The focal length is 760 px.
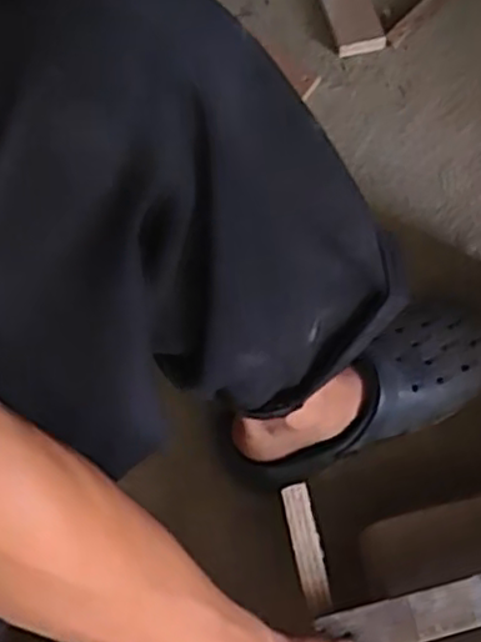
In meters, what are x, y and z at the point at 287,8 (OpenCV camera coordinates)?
(0.057, -0.384, 0.899)

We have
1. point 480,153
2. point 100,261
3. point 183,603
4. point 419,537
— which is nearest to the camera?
point 100,261

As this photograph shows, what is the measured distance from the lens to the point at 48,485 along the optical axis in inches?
11.75

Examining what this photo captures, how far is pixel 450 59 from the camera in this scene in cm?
85.7

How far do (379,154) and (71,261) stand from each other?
60.6cm

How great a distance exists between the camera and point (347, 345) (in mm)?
547

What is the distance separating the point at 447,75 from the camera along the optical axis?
0.851m

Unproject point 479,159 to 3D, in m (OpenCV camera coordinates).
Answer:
(0.266, -0.180, 0.817)

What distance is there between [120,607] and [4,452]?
9.6cm

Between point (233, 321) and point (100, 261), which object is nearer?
point (100, 261)

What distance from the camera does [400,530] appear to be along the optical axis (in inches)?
24.73

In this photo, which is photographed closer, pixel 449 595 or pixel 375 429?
pixel 449 595

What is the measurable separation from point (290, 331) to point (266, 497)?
252 mm

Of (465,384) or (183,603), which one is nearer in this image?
(183,603)

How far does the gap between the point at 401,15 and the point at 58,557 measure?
787 millimetres

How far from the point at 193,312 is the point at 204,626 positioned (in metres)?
0.151

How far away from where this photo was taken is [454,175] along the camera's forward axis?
81.3 centimetres

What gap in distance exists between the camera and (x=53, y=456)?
302mm

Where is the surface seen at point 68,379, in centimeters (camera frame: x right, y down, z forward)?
(-7.4, 2.4, 33.9)

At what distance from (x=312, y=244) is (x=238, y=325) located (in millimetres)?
63

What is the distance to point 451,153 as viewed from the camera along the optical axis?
0.820 m

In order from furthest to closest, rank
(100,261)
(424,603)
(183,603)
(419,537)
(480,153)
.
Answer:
(480,153) > (419,537) > (424,603) > (183,603) > (100,261)

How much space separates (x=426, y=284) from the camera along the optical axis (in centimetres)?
71.6
